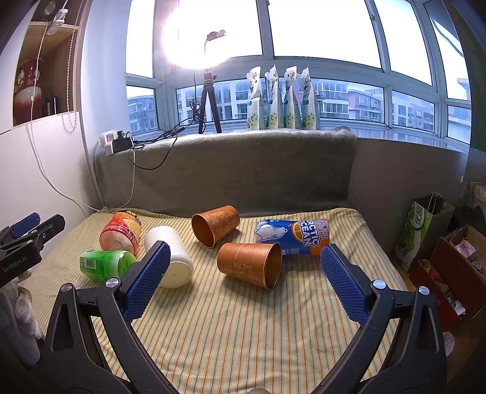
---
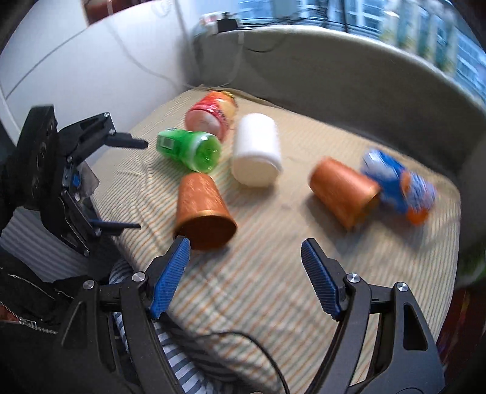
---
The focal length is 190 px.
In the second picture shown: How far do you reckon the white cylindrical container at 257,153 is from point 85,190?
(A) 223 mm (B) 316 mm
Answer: (A)
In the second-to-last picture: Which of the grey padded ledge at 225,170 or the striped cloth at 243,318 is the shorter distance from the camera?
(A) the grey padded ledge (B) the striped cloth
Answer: (B)
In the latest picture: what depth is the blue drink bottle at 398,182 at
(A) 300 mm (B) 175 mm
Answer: (B)
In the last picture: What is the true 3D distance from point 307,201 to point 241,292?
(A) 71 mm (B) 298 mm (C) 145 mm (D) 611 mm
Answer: (C)
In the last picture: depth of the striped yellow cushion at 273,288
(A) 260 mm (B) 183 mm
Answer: (B)
